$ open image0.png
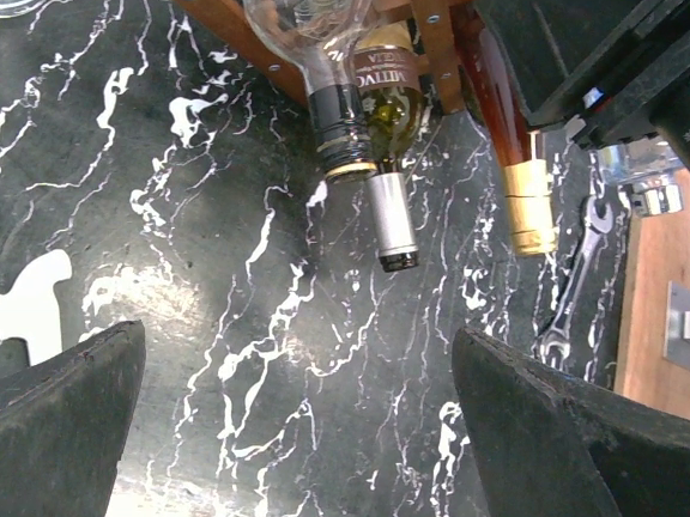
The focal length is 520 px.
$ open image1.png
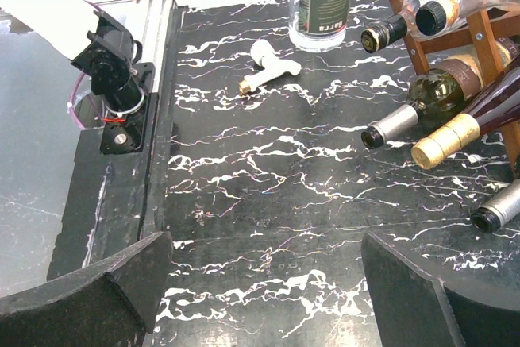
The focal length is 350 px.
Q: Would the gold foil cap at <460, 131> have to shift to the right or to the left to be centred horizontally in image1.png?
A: left
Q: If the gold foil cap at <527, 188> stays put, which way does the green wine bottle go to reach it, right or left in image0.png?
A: right
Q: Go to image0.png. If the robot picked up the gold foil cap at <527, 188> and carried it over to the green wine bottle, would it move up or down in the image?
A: up
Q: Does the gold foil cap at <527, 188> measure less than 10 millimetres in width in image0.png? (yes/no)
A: no
